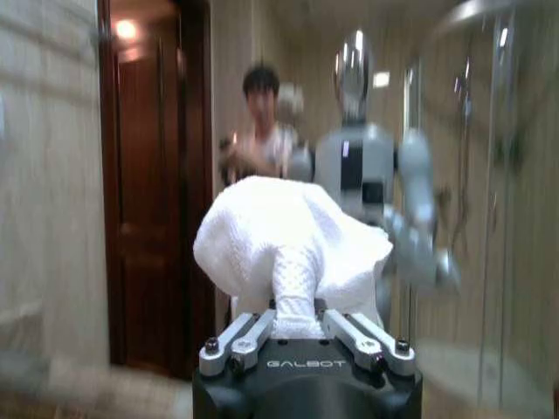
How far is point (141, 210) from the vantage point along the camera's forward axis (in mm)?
1851

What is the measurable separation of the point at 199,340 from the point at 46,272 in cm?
101.7

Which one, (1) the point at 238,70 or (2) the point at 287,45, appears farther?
(2) the point at 287,45

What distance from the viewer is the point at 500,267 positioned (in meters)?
1.806

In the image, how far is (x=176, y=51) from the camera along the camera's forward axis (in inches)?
69.20

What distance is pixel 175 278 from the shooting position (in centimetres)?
179.8

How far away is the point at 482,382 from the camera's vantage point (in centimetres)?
184.4

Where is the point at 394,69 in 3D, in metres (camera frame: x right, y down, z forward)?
(0.919, -0.908, 2.426)

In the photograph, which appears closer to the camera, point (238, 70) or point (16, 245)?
point (16, 245)

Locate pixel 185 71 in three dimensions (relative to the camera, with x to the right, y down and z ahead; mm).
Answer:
(-632, -651, 1747)

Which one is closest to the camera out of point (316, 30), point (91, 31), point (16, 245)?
point (16, 245)

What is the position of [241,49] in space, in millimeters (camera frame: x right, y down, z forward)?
(-290, -770, 1791)

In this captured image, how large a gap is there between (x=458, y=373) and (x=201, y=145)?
205.5 cm

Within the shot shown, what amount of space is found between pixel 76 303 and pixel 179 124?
3.347ft

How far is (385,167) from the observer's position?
93.7 cm

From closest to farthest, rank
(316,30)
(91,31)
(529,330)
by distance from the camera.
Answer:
(91,31), (529,330), (316,30)

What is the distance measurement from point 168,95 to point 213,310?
1055 mm

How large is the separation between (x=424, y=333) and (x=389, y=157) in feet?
5.228

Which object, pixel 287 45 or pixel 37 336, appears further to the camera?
pixel 287 45

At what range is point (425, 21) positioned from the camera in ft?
7.798

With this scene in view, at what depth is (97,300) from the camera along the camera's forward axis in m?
1.066

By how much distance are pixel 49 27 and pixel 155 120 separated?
90.7 centimetres

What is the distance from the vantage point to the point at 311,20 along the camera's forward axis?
2.367m
